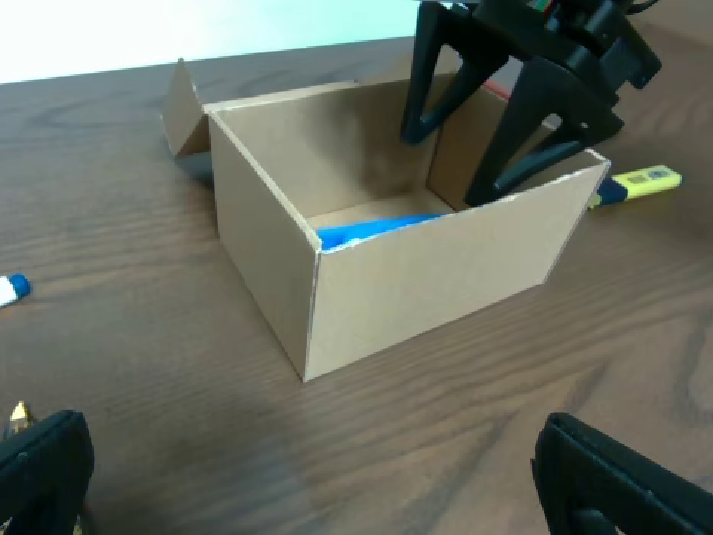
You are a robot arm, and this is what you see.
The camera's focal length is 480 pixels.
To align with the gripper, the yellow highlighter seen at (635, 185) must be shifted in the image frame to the left.
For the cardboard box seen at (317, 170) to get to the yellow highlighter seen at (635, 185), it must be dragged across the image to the right.
